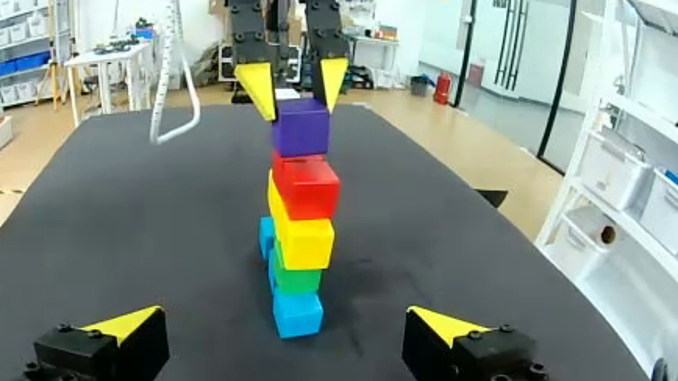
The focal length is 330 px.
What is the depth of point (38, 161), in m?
2.000
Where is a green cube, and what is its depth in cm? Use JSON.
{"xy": [292, 281], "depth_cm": 22.8}
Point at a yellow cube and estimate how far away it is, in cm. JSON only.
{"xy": [306, 239], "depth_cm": 20.8}
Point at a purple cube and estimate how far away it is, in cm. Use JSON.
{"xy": [303, 117], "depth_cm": 19.2}
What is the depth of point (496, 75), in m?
3.439
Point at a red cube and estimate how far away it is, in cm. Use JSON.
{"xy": [306, 183], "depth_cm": 20.6}
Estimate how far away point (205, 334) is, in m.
0.231
